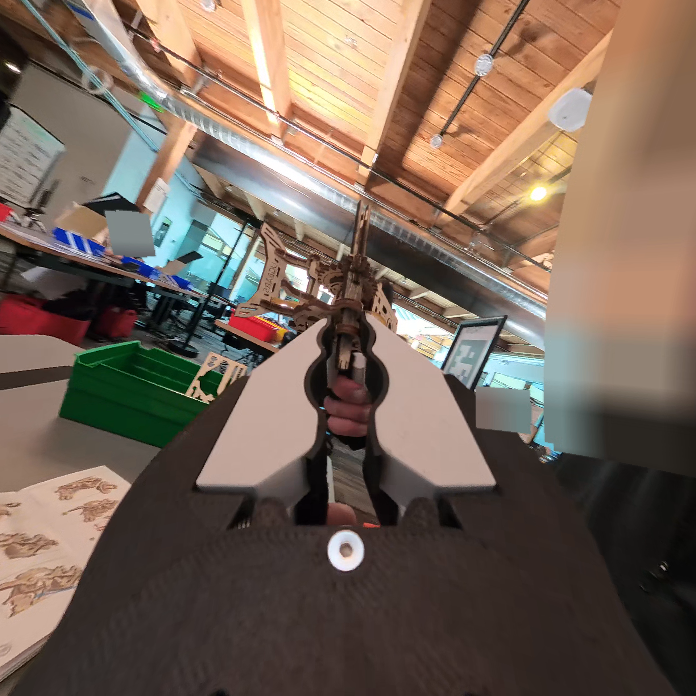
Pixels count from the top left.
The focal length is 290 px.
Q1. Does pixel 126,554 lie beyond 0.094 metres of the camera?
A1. no

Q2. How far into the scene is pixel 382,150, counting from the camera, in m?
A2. 3.73 metres

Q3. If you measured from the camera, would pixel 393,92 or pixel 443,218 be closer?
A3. pixel 393,92

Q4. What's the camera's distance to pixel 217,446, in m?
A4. 0.07 metres

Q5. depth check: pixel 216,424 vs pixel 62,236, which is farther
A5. pixel 62,236

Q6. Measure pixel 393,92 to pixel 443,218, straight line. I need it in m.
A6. 1.78 metres

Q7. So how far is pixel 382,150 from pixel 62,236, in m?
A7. 3.47 metres

